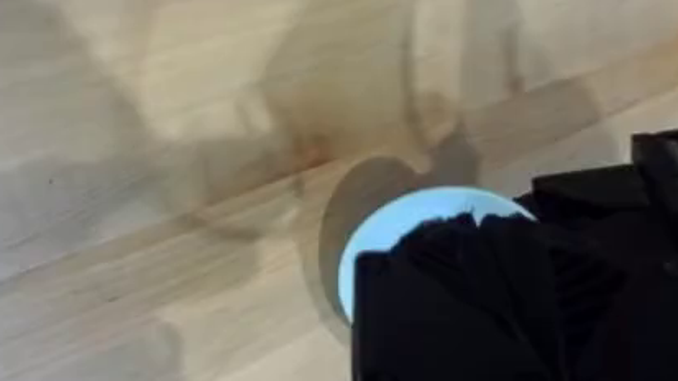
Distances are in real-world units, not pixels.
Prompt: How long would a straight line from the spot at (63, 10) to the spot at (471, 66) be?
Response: The straight-line distance between the spot at (63, 10) and the spot at (471, 66) is 9.4 inches.

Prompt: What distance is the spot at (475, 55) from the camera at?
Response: From the look of it, the spot at (475, 55) is 14.7 inches from the camera.

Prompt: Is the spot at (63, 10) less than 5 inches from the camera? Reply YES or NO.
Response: NO

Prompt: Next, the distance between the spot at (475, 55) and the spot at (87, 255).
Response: distance from the spot at (475, 55) to the spot at (87, 255) is roughly 9.9 inches

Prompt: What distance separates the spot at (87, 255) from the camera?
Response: The spot at (87, 255) sits 10.0 inches from the camera.

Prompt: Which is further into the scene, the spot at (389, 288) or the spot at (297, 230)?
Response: Measured from the camera, the farther of the spot at (389, 288) and the spot at (297, 230) is the spot at (297, 230).

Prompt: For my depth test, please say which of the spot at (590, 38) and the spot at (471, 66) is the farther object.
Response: Seen from the camera, of the spot at (590, 38) and the spot at (471, 66) the further one is the spot at (590, 38).

